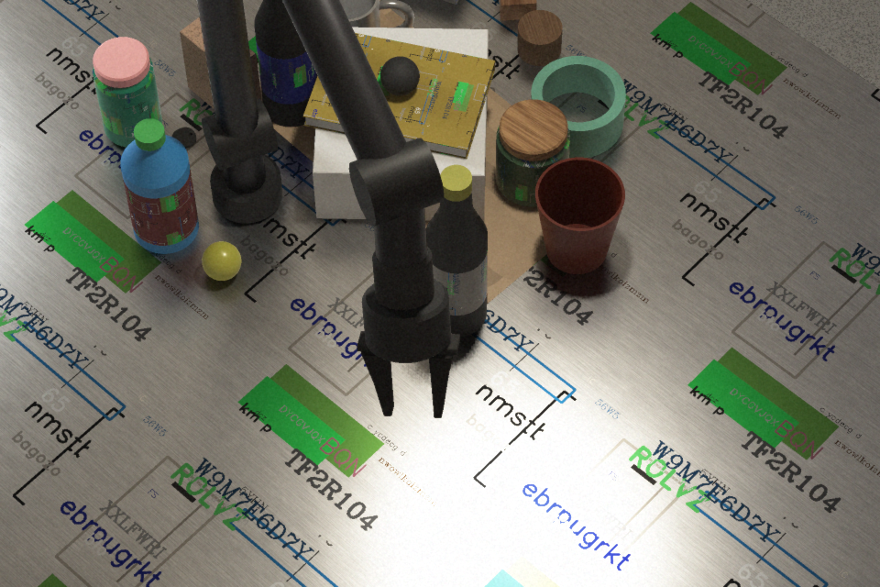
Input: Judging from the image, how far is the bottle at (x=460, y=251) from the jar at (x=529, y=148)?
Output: 0.6ft
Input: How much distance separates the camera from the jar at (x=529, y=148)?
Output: 8.2ft
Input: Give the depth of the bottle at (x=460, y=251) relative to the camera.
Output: 7.8ft
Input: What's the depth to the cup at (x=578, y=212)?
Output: 8.4ft
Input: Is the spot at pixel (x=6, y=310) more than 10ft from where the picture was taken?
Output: no
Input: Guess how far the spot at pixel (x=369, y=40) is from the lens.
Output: 8.4ft
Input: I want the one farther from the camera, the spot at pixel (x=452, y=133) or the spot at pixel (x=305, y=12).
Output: the spot at pixel (x=452, y=133)
